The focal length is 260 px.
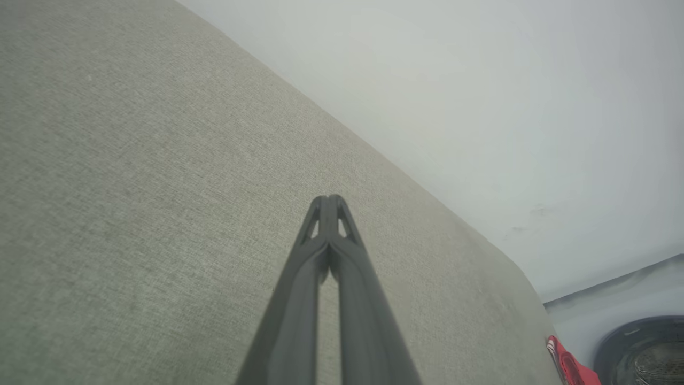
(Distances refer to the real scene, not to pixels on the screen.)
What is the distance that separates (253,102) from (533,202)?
83.0 cm

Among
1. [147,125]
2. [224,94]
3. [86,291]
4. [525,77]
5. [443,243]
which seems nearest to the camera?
[86,291]

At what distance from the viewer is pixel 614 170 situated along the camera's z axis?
677mm

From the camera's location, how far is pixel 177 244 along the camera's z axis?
169 millimetres

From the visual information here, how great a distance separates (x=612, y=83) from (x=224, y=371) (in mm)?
856

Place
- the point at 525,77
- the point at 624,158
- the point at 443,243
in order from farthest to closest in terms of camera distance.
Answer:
the point at 624,158
the point at 525,77
the point at 443,243

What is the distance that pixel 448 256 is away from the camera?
39.1cm

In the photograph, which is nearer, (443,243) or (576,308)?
(443,243)

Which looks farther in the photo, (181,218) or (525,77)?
(525,77)

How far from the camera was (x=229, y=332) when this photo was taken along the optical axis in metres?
0.162

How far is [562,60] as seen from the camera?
1.747ft

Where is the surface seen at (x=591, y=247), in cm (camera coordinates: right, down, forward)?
(86.5, 21.7, 86.0)

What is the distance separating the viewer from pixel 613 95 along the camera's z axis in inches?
22.21

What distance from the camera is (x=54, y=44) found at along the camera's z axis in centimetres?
19.5

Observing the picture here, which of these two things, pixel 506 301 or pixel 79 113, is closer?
pixel 79 113

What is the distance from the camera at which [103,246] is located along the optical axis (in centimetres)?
14.4

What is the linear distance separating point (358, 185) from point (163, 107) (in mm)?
228

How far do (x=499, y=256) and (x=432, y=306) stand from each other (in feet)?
1.204

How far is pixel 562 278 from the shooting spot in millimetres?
972

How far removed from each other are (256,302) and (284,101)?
276 millimetres

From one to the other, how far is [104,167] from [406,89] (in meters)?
0.567

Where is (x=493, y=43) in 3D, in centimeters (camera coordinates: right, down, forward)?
(31.6, -29.1, 52.6)

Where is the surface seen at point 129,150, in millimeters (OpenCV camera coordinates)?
(-151, -24, 184)
